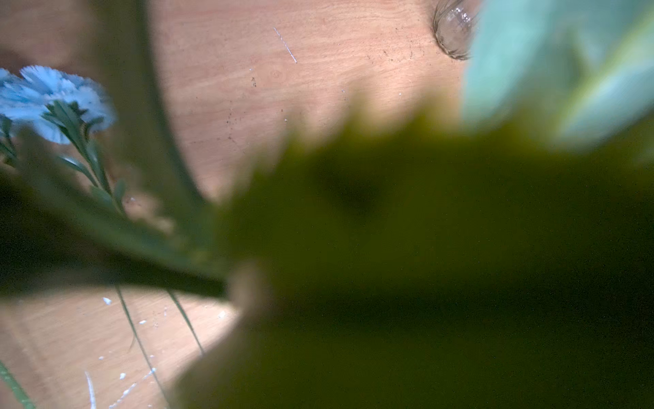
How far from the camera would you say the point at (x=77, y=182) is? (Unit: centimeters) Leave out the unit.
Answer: 22.5
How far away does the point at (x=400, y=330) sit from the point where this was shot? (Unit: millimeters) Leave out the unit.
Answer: 127
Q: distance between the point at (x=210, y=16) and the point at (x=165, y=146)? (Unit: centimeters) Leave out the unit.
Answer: 16.0
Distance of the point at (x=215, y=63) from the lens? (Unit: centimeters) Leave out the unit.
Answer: 27.5
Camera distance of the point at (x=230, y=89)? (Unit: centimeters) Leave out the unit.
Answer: 27.7
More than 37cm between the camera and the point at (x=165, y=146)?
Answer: no
